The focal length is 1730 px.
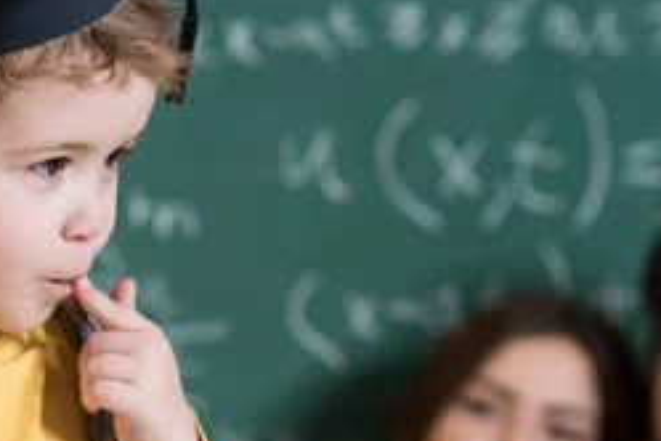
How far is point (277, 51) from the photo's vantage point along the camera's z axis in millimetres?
2153

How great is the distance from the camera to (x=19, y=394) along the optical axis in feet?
3.67

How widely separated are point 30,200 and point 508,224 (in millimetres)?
1312

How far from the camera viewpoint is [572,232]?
90.1 inches

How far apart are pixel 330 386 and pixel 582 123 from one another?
47 cm

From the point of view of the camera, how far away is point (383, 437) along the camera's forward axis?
2.28 m

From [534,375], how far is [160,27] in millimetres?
1088

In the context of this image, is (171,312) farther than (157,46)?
Yes

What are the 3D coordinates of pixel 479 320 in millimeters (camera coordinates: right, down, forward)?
(182, 122, 2127)

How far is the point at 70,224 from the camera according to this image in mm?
1034

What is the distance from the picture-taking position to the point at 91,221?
40.9 inches

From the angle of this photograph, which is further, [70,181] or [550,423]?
[550,423]

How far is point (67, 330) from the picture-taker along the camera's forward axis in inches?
46.7

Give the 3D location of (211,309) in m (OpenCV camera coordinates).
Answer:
(-0.15, 0.11, 2.18)

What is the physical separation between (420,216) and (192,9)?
1.18m

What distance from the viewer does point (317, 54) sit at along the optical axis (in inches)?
85.2

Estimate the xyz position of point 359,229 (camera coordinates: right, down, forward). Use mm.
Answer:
(37, 12, 2213)

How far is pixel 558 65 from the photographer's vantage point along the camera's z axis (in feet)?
7.36

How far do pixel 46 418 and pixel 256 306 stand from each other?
1.06 meters

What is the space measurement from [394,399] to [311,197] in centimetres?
30

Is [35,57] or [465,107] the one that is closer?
[35,57]
